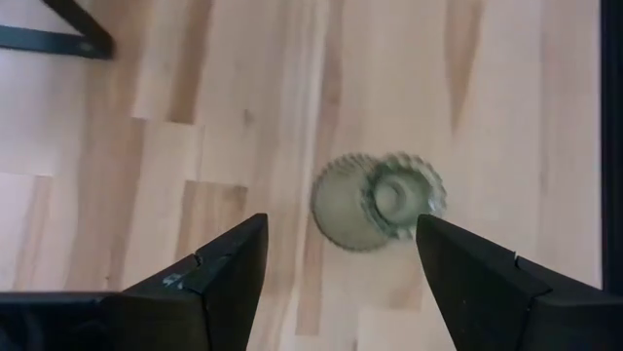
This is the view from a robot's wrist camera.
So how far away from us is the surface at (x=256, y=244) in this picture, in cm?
9.0 centimeters
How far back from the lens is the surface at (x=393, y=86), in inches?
9.7 inches
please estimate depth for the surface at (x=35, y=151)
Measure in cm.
21.8 centimeters
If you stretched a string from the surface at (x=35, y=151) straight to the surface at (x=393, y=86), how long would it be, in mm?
264 millimeters
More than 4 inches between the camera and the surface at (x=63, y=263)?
yes
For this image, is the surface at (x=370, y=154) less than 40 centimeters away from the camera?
yes
